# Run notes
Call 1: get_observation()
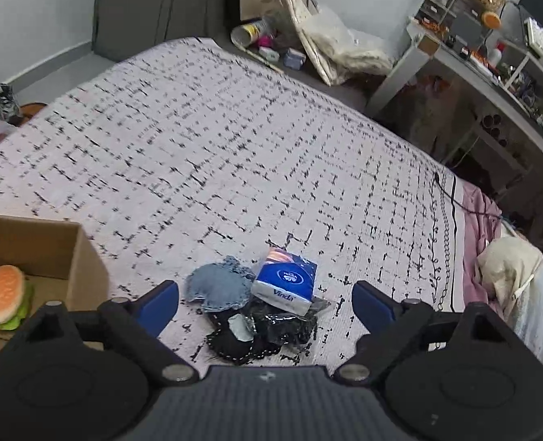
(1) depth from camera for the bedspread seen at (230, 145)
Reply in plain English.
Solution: Its depth is about 0.414 m.
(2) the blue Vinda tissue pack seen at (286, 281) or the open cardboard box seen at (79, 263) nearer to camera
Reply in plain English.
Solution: The open cardboard box is closer to the camera.
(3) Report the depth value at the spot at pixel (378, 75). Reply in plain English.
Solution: Close to 0.690 m.
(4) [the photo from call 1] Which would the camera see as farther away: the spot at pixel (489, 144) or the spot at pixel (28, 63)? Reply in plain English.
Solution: The spot at pixel (28, 63) sits farther back.
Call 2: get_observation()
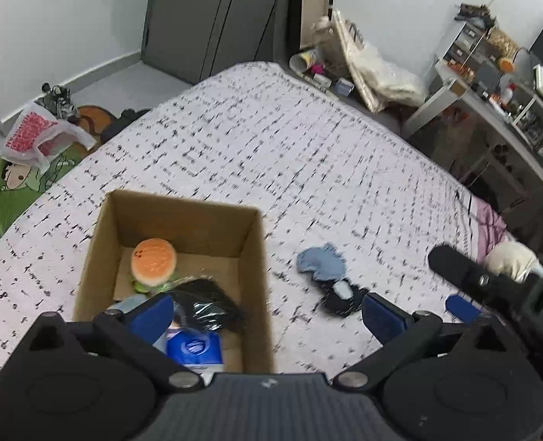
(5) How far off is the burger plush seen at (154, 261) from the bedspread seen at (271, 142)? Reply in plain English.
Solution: About 0.315 m, straight-line.
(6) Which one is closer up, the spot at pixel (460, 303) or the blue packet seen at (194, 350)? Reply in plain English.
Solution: It looks like the spot at pixel (460, 303) is nearer.
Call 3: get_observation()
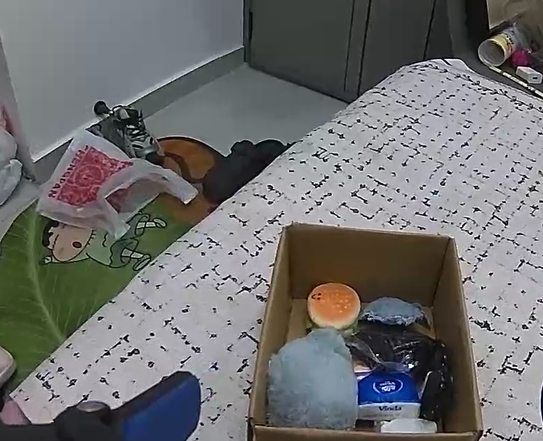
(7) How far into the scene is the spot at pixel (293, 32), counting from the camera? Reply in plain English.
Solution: I'd estimate 1.745 m.
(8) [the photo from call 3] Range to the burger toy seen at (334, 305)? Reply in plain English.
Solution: 0.471 m.
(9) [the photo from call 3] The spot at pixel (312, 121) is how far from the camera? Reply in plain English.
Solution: 1.651 m or so.
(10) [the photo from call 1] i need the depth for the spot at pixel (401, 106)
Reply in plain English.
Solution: Looks like 0.840 m.
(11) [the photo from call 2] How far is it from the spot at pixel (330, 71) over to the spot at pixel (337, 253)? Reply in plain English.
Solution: About 0.715 m apart.
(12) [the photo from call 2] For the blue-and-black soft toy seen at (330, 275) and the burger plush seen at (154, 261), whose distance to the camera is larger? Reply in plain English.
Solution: The blue-and-black soft toy lies farther out.
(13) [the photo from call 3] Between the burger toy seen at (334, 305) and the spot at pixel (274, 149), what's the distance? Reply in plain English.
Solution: My estimate is 1.008 m.
